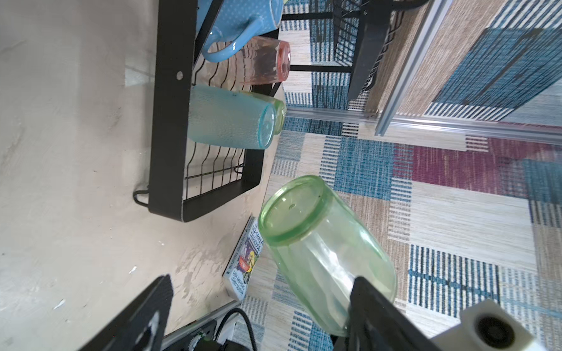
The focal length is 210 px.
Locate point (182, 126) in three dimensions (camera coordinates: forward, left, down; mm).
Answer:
(216, 106, -49)

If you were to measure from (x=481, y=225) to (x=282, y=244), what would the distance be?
83.0 centimetres

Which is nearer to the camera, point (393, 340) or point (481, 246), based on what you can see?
point (393, 340)

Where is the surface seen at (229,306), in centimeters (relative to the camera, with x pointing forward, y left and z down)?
(60.1, 14.9, 34.7)

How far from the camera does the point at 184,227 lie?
0.356m

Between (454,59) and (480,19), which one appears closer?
(480,19)

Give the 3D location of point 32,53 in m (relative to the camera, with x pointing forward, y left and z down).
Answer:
(0.141, 0.189, -0.087)

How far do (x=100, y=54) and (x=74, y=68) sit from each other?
29mm

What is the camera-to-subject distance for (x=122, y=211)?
9.31 inches

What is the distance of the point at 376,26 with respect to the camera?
0.174 metres

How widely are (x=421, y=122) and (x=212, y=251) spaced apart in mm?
829

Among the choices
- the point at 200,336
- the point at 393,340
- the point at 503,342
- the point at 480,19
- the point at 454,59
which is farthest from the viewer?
the point at 454,59

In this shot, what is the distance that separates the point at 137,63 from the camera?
0.223m

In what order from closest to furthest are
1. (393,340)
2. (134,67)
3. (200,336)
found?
(393,340) < (134,67) < (200,336)

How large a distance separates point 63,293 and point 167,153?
16.0 centimetres

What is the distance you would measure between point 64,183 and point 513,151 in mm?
1120

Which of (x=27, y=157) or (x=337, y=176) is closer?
(x=27, y=157)

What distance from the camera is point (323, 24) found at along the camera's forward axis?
57.5 cm

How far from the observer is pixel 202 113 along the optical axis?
263mm

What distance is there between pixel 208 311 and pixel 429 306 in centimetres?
62.8

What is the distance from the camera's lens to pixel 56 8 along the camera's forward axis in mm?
150

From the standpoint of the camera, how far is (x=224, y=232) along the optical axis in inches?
20.32

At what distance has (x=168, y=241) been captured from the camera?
0.322 m
